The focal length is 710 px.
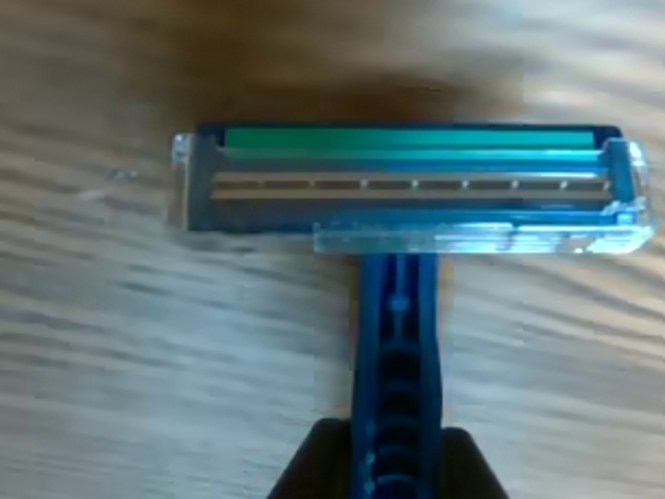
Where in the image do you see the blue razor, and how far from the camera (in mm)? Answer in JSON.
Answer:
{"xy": [406, 190], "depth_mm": 74}

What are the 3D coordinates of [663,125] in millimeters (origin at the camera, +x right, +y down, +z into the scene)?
(44, -17, 90)

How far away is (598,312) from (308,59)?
5.7 centimetres

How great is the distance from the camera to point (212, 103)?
9.2 centimetres

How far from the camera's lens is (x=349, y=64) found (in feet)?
0.290

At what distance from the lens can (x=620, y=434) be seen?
0.117 metres

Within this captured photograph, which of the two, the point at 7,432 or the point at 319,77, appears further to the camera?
the point at 7,432

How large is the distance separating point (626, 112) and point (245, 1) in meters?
0.051

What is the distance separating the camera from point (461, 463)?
80 mm

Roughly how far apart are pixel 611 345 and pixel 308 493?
0.058 meters

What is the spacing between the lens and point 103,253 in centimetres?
10.4

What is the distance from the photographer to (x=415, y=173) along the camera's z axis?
0.245 feet

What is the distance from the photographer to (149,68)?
0.090 meters

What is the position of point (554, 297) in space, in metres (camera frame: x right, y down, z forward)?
(0.033, 0.007, 0.104)

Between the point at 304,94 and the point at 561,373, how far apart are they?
0.197 feet

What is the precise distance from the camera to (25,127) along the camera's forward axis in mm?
95

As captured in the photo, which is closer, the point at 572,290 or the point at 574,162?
the point at 574,162

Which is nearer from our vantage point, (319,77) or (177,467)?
(319,77)
